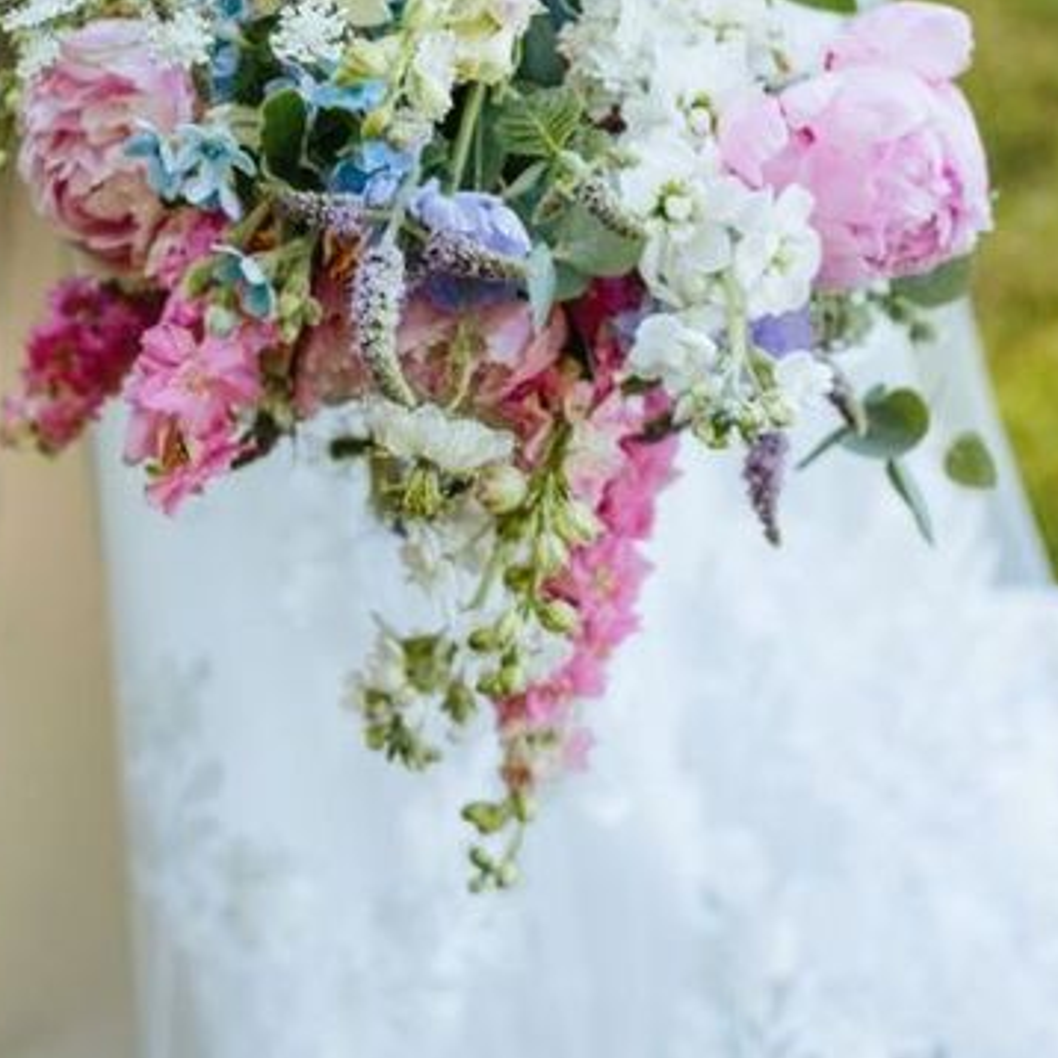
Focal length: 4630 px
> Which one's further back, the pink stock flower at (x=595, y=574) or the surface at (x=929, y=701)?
The surface at (x=929, y=701).
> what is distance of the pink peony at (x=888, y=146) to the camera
1.4m.
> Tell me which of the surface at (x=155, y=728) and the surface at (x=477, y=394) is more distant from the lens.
The surface at (x=155, y=728).
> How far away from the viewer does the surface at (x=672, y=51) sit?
1.4m.
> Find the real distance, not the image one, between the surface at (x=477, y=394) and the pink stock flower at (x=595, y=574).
0.1m.
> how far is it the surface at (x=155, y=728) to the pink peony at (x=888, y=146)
0.5m.
